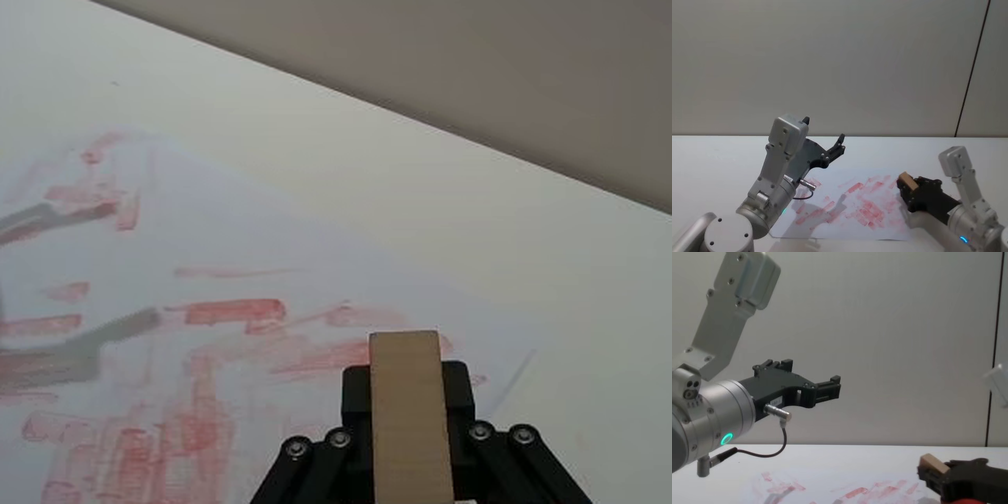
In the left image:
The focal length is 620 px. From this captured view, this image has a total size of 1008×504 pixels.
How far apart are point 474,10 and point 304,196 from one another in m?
0.143

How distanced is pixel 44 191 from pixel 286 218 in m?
0.131

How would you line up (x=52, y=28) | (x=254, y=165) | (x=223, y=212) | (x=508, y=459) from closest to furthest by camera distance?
(x=508, y=459) < (x=223, y=212) < (x=254, y=165) < (x=52, y=28)

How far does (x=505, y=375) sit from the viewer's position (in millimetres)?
254

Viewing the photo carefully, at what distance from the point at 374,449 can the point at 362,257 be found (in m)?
0.169

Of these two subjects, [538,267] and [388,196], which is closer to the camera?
[538,267]

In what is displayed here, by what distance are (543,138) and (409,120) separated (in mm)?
88

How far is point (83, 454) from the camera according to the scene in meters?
0.224

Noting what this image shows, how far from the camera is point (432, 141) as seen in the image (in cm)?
38.1

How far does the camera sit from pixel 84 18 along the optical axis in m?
0.509

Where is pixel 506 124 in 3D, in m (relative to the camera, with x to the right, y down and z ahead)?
(0.104, -0.078, 0.365)

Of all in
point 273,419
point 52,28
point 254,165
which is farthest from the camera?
point 52,28

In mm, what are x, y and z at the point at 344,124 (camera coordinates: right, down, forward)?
(6, -82, 394)

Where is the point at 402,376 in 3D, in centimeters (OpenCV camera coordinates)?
(1.6, 3.0, 15.1)

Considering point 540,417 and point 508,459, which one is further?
point 540,417

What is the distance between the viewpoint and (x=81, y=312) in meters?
0.274

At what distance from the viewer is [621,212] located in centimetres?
32.7

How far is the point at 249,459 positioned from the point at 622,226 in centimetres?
22.5

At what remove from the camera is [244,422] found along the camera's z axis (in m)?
0.234

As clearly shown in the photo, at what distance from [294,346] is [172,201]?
0.394 ft

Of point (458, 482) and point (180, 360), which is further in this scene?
point (180, 360)

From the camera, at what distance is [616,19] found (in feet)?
0.955

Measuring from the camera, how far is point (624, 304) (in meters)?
0.281
